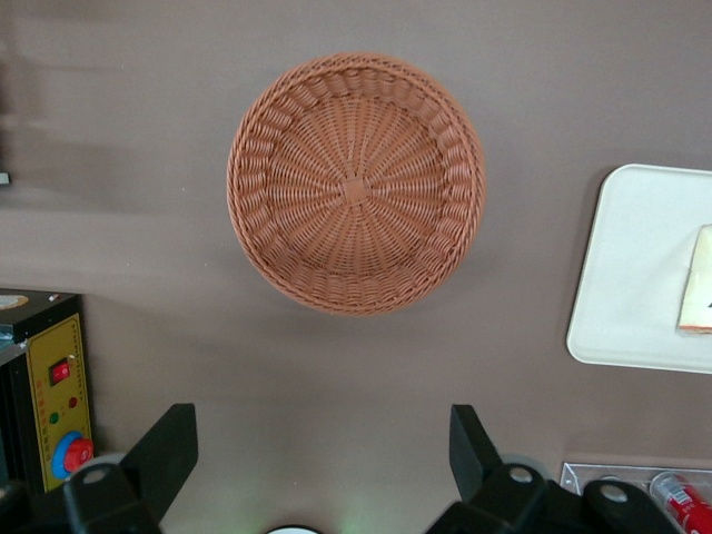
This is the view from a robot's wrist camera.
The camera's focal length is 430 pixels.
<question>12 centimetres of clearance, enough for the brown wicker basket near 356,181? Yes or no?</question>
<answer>No</answer>
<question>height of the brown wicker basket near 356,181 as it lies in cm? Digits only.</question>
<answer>6.0</answer>
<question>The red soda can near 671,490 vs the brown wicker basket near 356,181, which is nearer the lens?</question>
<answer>brown wicker basket</answer>
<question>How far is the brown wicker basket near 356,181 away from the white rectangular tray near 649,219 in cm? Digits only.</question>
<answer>37.6</answer>
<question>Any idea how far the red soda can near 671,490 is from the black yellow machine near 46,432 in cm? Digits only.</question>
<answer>83.9</answer>
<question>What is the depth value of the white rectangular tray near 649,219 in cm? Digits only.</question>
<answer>54.7</answer>
